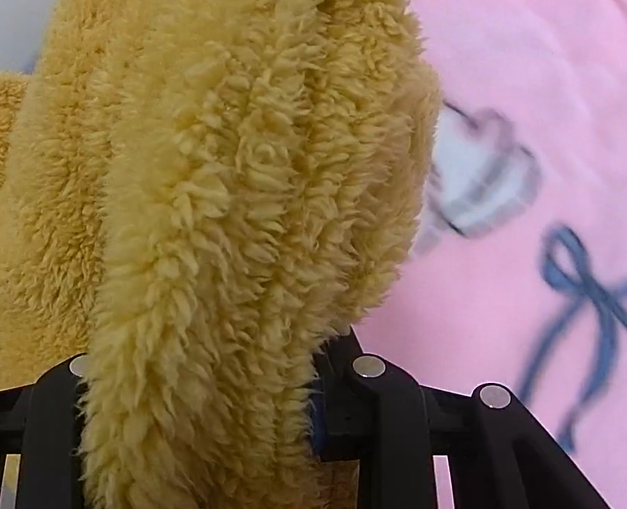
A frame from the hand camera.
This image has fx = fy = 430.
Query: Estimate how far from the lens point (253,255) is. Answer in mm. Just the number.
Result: 76
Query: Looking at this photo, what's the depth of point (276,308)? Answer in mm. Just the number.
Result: 79
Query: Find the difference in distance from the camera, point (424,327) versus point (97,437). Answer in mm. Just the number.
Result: 294
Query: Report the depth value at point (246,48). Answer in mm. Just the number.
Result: 71
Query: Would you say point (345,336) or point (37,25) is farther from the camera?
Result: point (37,25)
